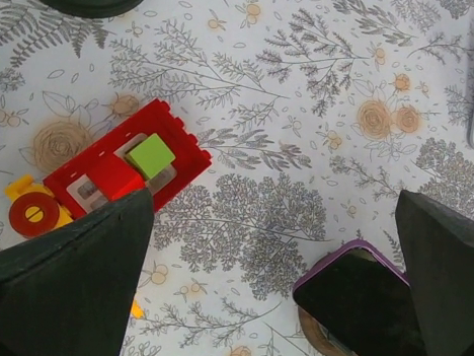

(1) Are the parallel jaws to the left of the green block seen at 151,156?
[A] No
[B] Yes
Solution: [A]
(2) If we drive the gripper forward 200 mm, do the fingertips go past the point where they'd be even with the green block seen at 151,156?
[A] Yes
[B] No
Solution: [A]
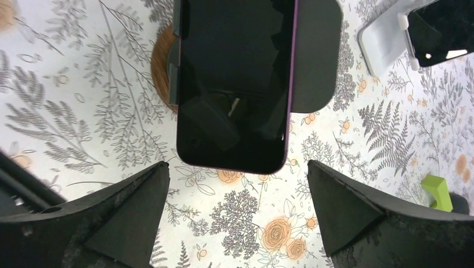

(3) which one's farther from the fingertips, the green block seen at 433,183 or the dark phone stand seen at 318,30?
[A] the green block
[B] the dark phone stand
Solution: [A]
